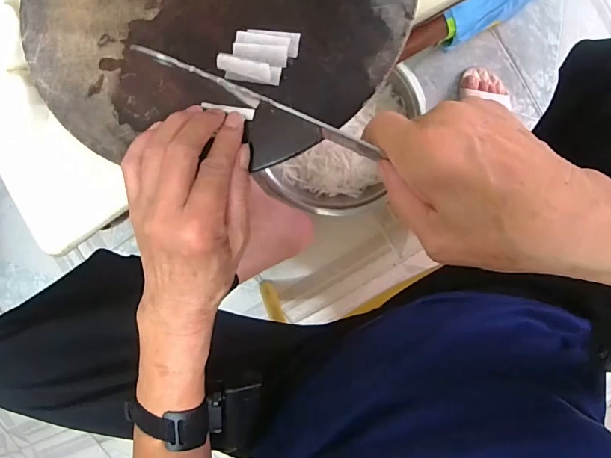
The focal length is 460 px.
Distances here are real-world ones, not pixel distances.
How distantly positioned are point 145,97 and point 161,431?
24.6 cm

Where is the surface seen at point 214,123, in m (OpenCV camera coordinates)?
(-0.058, -0.068, 0.285)

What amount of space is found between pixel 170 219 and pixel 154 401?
143 millimetres

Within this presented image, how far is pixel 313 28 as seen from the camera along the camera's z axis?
28.7 centimetres

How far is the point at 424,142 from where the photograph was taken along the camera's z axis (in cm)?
18.8

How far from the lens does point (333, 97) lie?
0.29 m

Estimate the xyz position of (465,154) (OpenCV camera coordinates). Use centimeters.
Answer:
(6.7, -3.0, 18.2)

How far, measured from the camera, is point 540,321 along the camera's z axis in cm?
34.5

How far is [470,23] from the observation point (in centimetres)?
62.7

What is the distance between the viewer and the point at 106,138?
12.20 inches

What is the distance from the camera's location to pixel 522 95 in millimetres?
768

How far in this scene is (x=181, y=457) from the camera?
31.2 centimetres

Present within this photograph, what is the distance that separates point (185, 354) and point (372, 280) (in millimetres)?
586

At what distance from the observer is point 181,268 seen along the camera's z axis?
0.908ft

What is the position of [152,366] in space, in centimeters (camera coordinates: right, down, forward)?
(-10.6, 9.8, 30.4)
